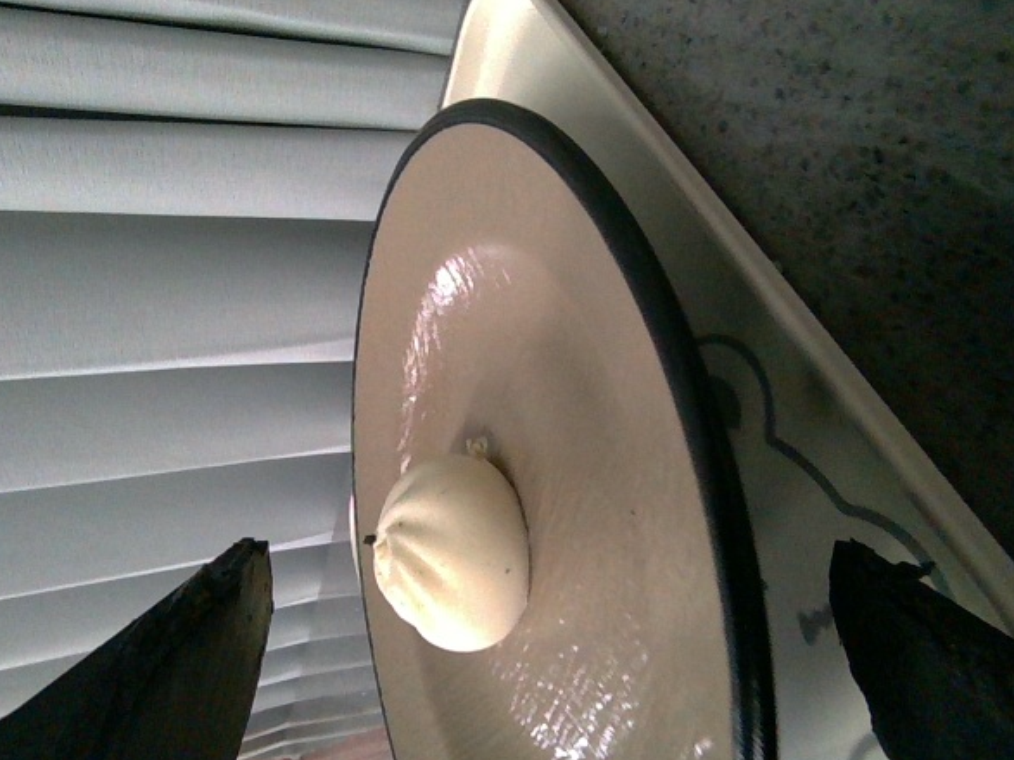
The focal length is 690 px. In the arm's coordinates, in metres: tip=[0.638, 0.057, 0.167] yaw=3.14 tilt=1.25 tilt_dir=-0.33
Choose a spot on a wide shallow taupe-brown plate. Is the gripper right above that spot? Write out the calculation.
Wide shallow taupe-brown plate: at (520, 323)
Where the gripper would land: (846, 515)
Error right in the picture ≈ -0.080 m
Error up in the picture ≈ 0.026 m
Picture right, in the arm's axes = (cos(yaw), sin(yaw)) = (cos(3.14), sin(3.14)) = (-1.000, 0.002)
Picture up, in the arm's axes = (-sin(yaw), cos(yaw)) = (-0.002, -1.000)
Move = error right * picture right + error up * picture up = -0.080 * (-1.000, 0.002) + 0.026 * (-0.002, -1.000) = (0.080, -0.026) m
Goal = tip + move = (0.638, 0.057) + (0.080, -0.026) = (0.718, 0.031) m
Distance to move = sqrt(0.080^2 + (-0.026)^2) = 0.084 m
Lined up (within 0.02 m)? 0.084 >= 0.02, so no
